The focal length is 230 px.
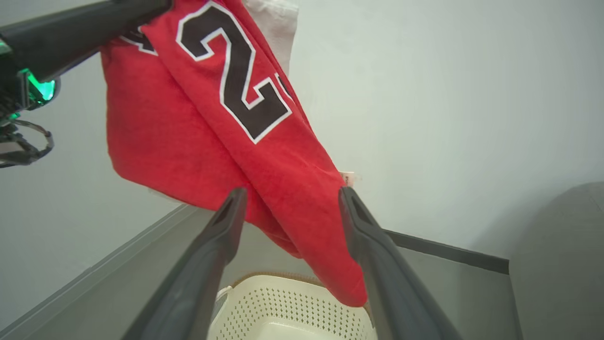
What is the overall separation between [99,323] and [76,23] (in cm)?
80.6

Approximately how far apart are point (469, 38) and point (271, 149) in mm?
467

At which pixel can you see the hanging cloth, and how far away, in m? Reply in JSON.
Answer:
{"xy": [282, 188], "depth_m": 0.157}

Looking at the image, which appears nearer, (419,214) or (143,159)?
(143,159)

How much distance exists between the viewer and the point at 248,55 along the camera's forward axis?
0.16 m

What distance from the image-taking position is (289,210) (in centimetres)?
15.8

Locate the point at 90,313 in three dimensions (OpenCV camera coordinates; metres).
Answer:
(-0.611, 0.361, 0.638)

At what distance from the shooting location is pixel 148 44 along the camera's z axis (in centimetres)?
13.8

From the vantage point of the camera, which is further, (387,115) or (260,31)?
(387,115)

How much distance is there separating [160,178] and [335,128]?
0.53 meters

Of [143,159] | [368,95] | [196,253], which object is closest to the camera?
[196,253]

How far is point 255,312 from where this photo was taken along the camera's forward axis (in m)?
0.54

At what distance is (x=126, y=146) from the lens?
0.477 feet

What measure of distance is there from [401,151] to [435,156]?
0.08 m

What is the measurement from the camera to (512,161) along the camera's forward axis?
1.511ft

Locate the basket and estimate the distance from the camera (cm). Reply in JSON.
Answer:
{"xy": [292, 306], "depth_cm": 52.4}

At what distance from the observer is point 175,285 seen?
67 millimetres

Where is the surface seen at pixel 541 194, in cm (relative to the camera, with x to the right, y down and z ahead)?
(49.6, 1.3, 46.2)

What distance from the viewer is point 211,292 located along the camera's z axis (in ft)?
0.25
